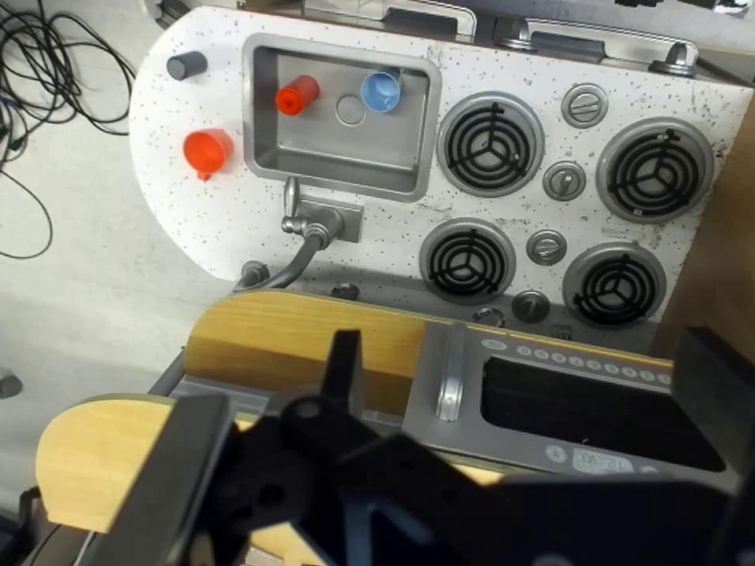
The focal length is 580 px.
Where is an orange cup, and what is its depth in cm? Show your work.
Pixel: (208, 146)
Edges: (189, 163), (226, 134)
Apparent size = √((226 − 189)² + (163 − 134)²) = 47 px
Physical size ≈ 5.9 cm
Depth = focal length × physical size ÷ apparent size = 580 × 5.9 ÷ 47 = 72.8 cm
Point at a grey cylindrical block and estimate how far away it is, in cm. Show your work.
Pixel: (187, 64)
Edges: (167, 71), (204, 58)
Apparent size = √((204 − 167)² + (71 − 58)²) = 39 px
Physical size ≈ 4.6 cm
Depth = focal length × physical size ÷ apparent size = 580 × 4.6 ÷ 39 = 68.4 cm
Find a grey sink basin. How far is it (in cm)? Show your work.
Pixel: (365, 156)
Edges: (244, 103), (436, 133)
Apparent size = √((436 − 244)² + (133 − 103)²) = 194 px
Physical size ≈ 24.6 cm
Depth = focal length × physical size ÷ apparent size = 580 × 24.6 ÷ 194 = 73.5 cm
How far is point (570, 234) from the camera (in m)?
0.72
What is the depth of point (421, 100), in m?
0.73
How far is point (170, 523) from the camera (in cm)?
8.3
